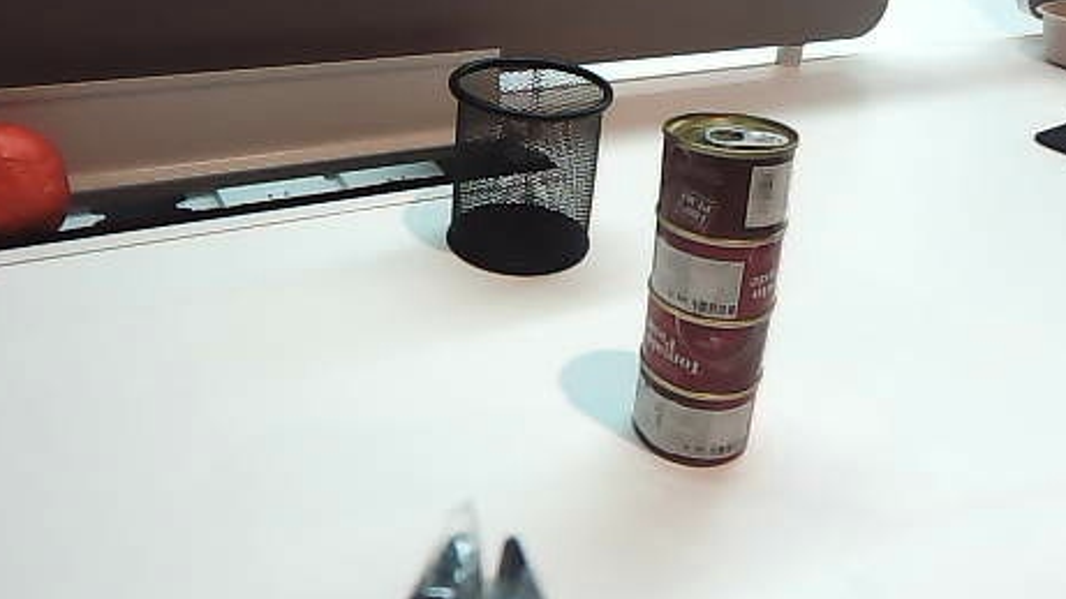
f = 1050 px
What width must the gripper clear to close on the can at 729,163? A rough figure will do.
0.05 m
